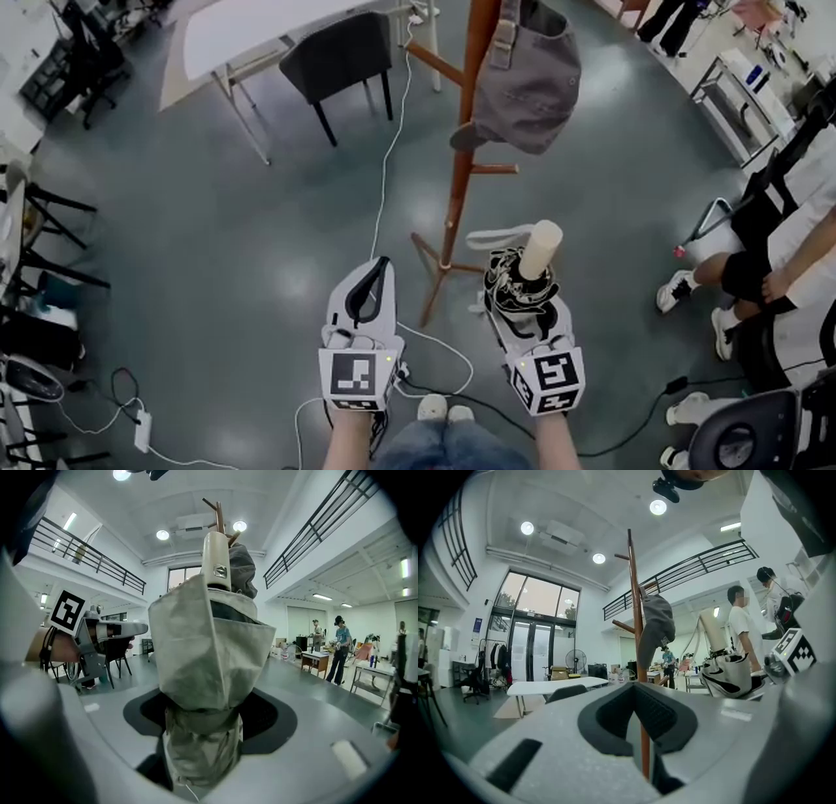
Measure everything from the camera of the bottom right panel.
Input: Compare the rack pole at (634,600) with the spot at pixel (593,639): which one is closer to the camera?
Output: rack pole at (634,600)
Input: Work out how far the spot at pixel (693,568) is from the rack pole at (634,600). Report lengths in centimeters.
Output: 311.3
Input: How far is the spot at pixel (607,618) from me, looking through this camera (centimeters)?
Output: 441.9
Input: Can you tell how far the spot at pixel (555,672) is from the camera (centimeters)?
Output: 272.7
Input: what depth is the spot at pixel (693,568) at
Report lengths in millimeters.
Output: 2190
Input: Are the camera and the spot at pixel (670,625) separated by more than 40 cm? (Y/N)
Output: N
